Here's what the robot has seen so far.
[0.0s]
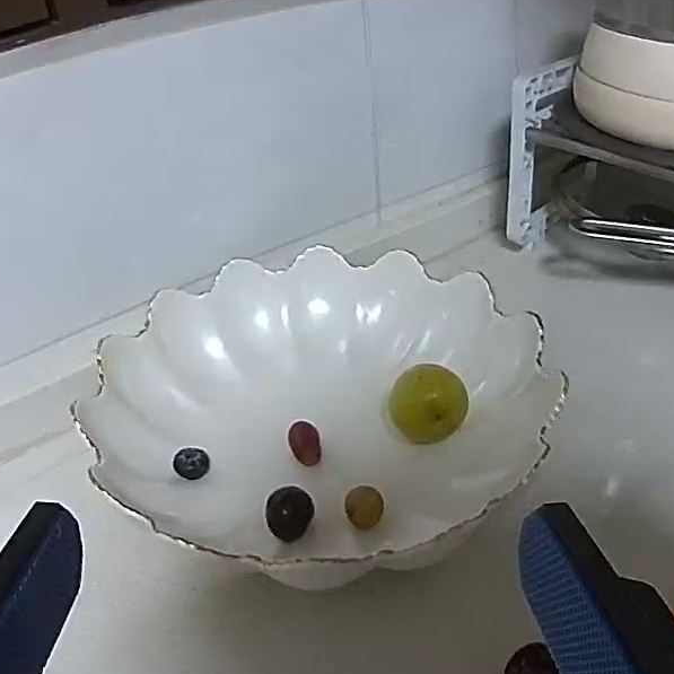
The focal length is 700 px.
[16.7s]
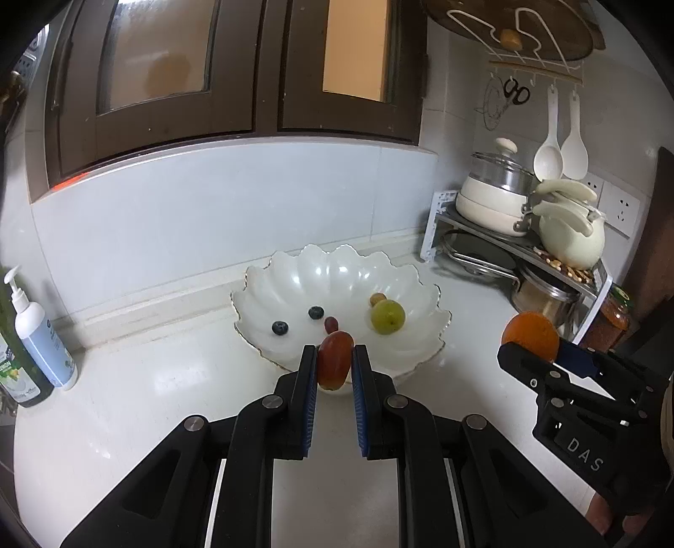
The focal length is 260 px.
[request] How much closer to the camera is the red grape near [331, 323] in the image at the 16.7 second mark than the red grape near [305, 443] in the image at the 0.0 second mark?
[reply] 2.5 inches
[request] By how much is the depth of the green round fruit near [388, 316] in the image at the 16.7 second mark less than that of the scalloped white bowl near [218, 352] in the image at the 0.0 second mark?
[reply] 5.9 inches
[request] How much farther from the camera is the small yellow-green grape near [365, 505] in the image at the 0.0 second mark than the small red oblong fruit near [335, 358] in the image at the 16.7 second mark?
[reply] 10.0 inches
